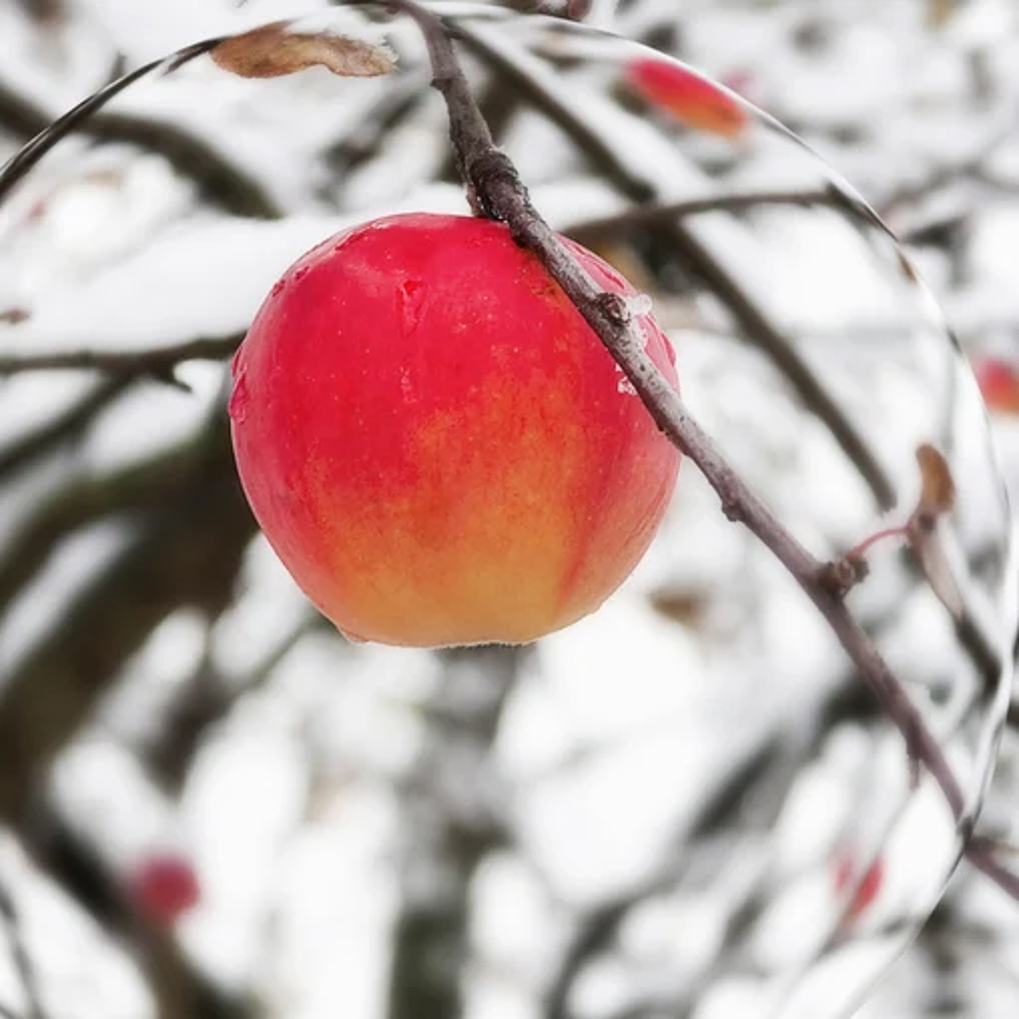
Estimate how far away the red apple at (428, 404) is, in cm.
68.4
